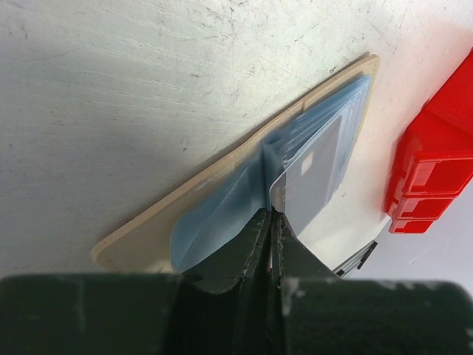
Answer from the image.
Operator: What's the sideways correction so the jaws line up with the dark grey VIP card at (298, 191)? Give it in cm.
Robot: right 1.3
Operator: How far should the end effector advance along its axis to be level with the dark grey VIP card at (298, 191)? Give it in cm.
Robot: 1.9
